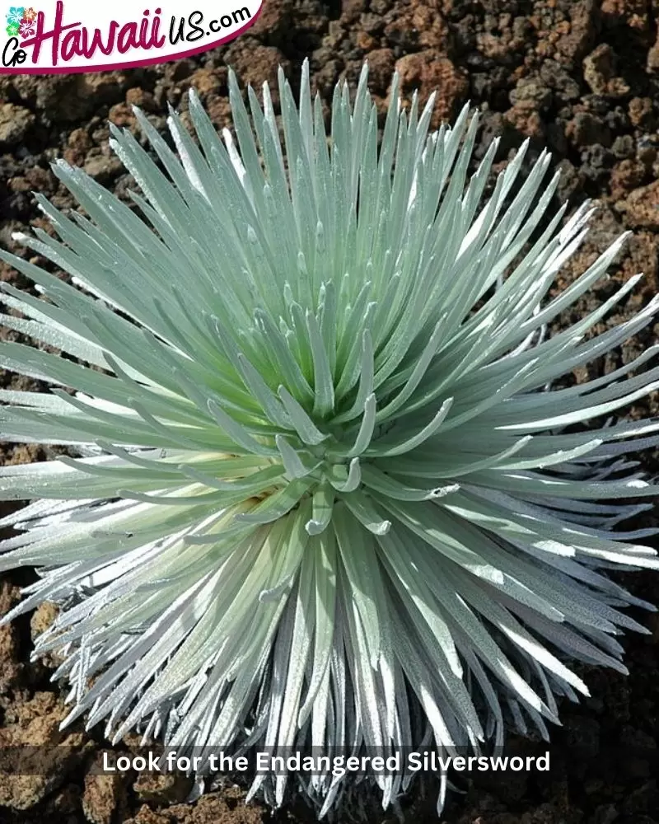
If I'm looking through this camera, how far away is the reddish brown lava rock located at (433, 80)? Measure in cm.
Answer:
94.1 cm
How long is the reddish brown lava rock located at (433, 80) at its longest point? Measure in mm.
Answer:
50 mm
